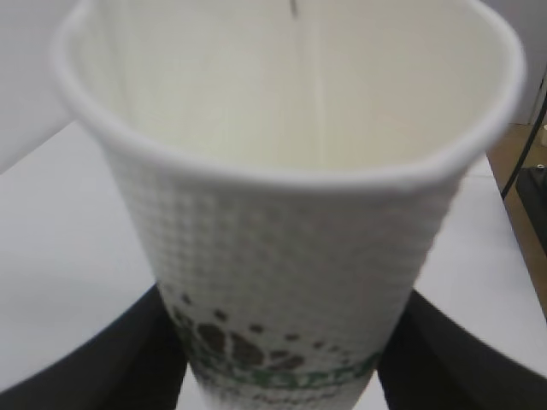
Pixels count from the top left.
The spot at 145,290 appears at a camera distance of 36 centimeters.
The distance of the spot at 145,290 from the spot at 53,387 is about 31 centimeters.
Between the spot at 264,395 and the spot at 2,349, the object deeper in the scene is the spot at 2,349.
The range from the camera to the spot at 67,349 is 32 centimeters.
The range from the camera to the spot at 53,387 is 7 centimeters.
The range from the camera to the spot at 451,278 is 36 centimeters.
